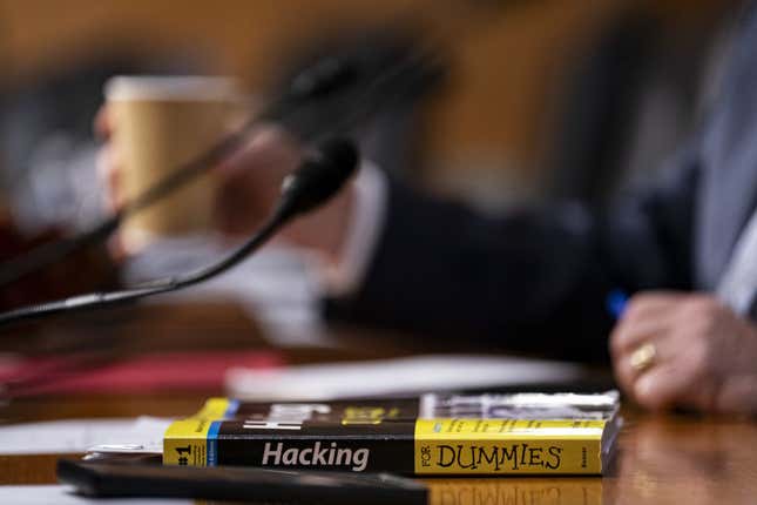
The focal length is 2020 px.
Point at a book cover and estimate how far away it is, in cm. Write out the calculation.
Location: (406, 433)
Edges: (167, 437), (614, 433)
Apparent size = √((614 − 167)² + (437 − 433)²) = 447 px
Actual size ≈ 21.2 cm
Distance from the camera = focal length × actual size / apparent size = 2020 × 21.2 / 447 = 95.8 cm
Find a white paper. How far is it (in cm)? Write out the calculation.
Location: (396, 376)
Edges: (227, 386), (582, 369)
Apparent size = √((582 − 227)² + (386 − 369)²) = 355 px
Actual size ≈ 23.1 cm
Distance from the camera = focal length × actual size / apparent size = 2020 × 23.1 / 355 = 131.4 cm
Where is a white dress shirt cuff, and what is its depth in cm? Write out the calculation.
Location: (358, 235)
Edges: (337, 296), (379, 169)
Apparent size = √((379 − 337)² + (296 − 169)²) = 134 px
Actual size ≈ 9.8 cm
Distance from the camera = focal length × actual size / apparent size = 2020 × 9.8 / 134 = 147.7 cm
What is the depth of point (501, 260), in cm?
151.2
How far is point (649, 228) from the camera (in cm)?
153.8
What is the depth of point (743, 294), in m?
1.26
